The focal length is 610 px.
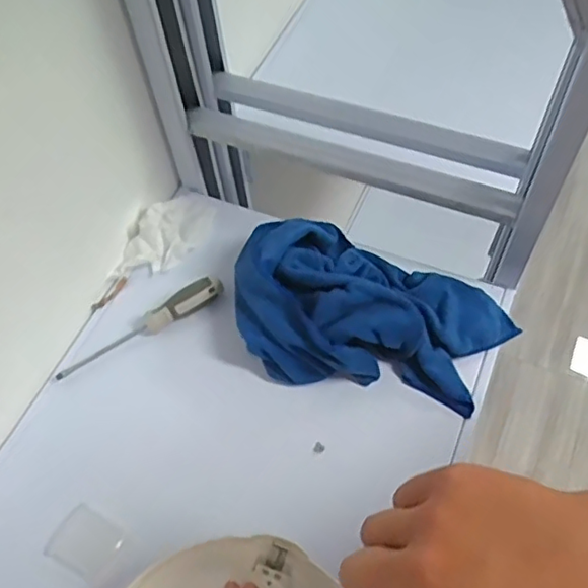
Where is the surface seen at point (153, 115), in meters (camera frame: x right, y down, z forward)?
(-0.149, -0.190, 0.649)

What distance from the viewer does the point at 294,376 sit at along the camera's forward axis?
23.08 inches

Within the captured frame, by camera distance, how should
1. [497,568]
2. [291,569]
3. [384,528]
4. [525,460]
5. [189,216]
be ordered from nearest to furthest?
1. [497,568]
2. [384,528]
3. [291,569]
4. [189,216]
5. [525,460]

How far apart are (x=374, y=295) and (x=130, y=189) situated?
0.979ft

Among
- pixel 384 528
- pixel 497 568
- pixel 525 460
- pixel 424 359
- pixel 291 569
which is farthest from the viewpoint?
pixel 525 460

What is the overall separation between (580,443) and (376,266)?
109.1 cm

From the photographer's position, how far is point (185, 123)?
2.170 feet

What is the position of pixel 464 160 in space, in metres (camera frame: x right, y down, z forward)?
(0.173, -0.135, 0.619)

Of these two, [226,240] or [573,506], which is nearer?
[573,506]

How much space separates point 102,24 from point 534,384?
4.341 feet

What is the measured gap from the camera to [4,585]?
0.558 meters

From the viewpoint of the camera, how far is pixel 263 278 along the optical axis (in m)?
0.574

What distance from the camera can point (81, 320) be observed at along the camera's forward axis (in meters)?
0.651

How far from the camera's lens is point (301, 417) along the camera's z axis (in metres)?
0.591

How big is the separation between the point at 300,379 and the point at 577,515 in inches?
13.88

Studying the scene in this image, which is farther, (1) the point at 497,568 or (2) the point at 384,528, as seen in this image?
(2) the point at 384,528

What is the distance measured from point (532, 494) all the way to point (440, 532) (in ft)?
0.145

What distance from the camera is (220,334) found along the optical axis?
24.64 inches

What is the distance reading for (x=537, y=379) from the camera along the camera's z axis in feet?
5.017

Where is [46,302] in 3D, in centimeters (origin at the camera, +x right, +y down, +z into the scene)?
(-25.5, 0.9, 62.9)

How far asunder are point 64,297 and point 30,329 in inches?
1.84

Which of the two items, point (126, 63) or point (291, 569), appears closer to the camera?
point (291, 569)

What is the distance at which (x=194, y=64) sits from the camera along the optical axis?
63.8cm
